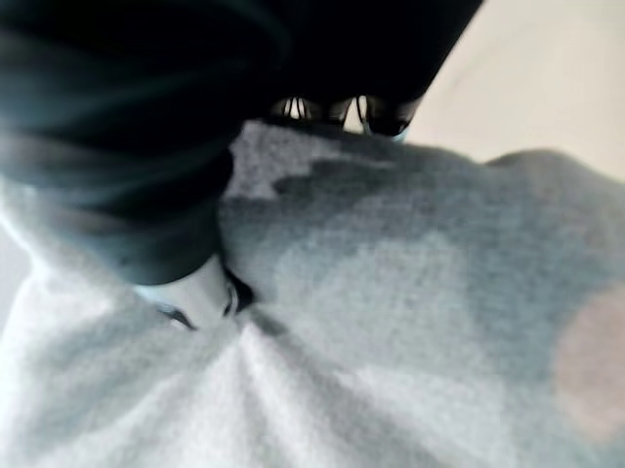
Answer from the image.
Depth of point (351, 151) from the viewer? 3.5 inches.
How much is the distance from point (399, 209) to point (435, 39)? 1.6 inches.
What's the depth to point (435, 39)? 2.7 inches.
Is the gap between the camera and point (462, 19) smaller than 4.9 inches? Yes.
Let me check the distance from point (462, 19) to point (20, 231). 5.5 inches.
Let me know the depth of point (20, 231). 4.0 inches.
